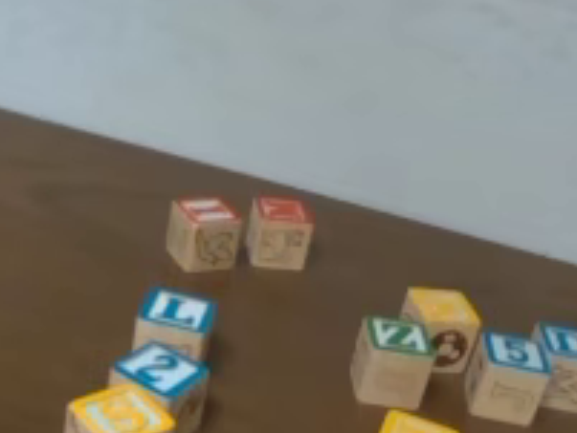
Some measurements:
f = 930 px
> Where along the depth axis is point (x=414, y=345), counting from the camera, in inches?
16.4 in
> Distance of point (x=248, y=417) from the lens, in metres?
0.397 m
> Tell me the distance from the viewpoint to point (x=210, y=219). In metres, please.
0.488 m
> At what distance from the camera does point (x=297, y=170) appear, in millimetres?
624 mm
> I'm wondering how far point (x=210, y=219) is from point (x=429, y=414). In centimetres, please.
15.2 cm
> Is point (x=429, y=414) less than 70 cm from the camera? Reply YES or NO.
YES
